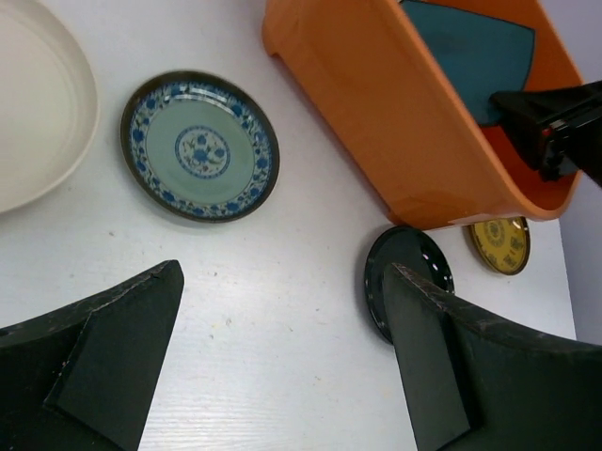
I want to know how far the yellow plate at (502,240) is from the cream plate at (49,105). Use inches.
~24.3 inches

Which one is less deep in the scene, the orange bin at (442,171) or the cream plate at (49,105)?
the cream plate

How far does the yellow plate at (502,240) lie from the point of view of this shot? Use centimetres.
~58.6 centimetres

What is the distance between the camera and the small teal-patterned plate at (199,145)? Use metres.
~0.354 metres

